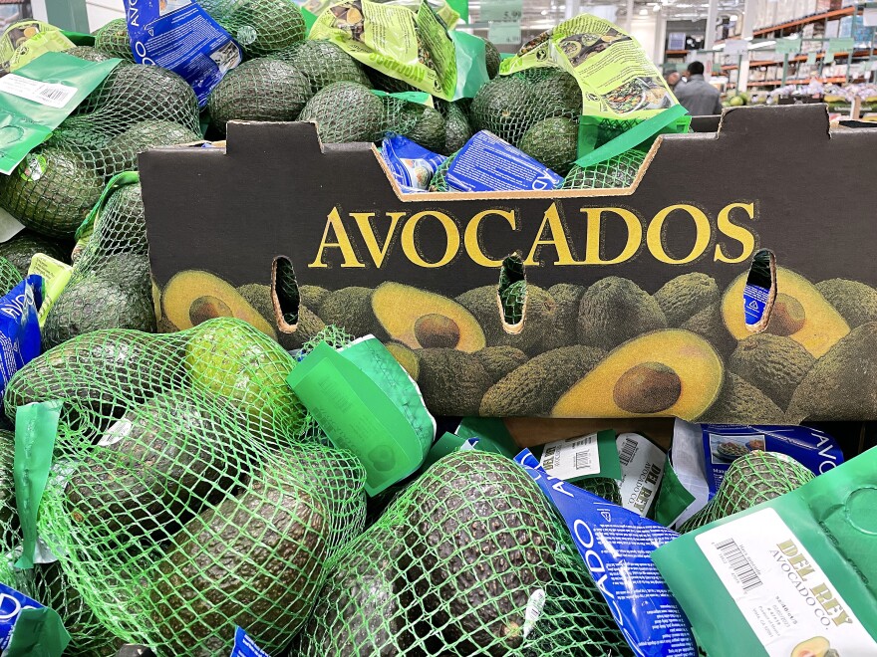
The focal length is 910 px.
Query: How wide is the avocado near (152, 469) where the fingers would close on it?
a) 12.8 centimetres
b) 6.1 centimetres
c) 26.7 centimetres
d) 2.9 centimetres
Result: b
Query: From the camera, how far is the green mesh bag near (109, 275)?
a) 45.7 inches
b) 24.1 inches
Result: b
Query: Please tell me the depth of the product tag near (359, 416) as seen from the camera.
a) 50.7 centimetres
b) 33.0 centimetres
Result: a
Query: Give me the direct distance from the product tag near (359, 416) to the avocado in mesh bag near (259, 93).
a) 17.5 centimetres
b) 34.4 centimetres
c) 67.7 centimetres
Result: b
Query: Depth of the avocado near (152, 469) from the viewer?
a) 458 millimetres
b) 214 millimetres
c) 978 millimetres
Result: a
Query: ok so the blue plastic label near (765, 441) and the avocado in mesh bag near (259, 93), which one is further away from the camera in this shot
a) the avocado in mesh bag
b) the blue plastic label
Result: a
